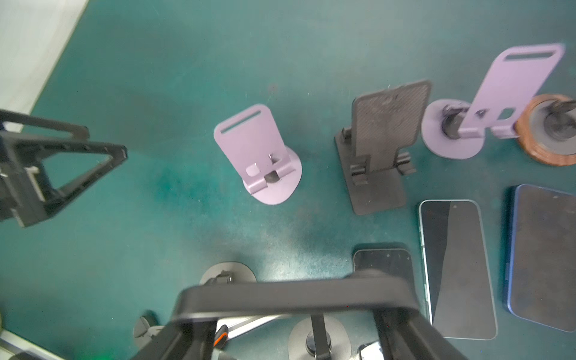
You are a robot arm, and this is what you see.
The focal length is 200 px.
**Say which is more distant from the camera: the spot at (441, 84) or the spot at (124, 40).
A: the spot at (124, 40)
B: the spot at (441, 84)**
A: the spot at (124, 40)

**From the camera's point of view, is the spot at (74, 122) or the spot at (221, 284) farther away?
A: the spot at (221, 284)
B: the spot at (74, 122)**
B: the spot at (74, 122)

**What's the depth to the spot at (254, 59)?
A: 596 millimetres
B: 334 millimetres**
B: 334 millimetres

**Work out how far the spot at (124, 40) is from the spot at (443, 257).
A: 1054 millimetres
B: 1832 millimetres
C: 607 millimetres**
C: 607 millimetres

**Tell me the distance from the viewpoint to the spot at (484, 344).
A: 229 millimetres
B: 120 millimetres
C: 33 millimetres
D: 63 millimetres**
A: 229 millimetres

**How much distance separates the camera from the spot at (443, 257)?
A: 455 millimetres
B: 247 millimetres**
B: 247 millimetres

